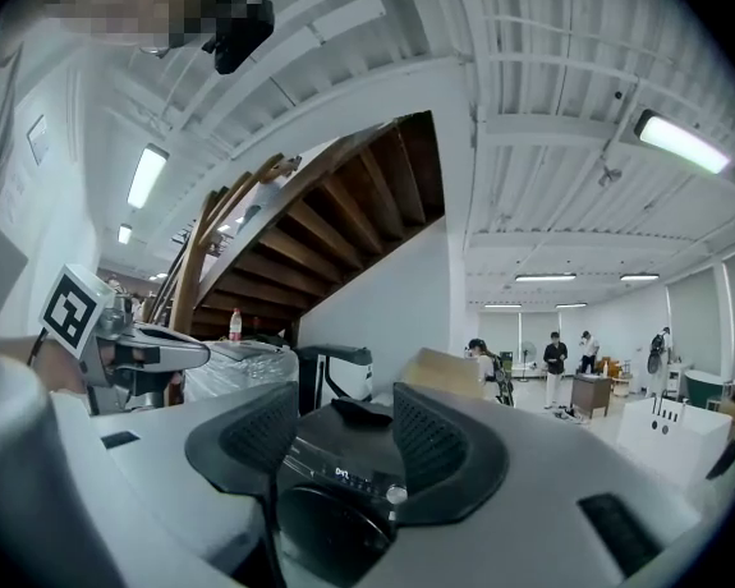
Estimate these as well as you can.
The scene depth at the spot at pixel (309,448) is 1.8 ft.
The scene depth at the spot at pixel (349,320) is 6.9 ft.
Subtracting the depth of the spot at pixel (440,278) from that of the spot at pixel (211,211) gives -2.0 ft.
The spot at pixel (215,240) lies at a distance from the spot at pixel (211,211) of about 0.9 ft.
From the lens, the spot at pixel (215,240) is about 4.4 ft away.
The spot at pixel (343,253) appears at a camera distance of 5.4 ft.
